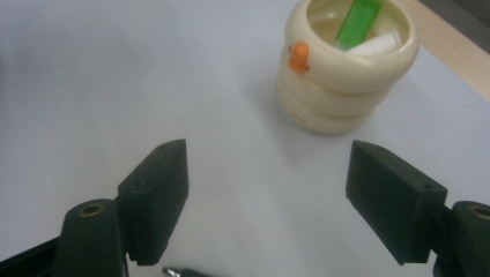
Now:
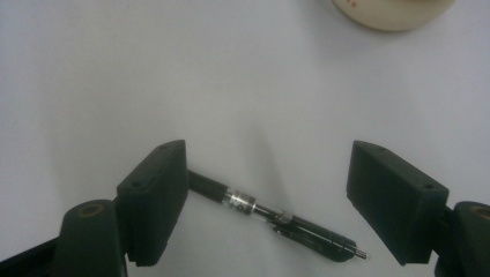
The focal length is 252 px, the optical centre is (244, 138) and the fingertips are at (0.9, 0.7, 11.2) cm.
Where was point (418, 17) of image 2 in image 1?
[351, 123]
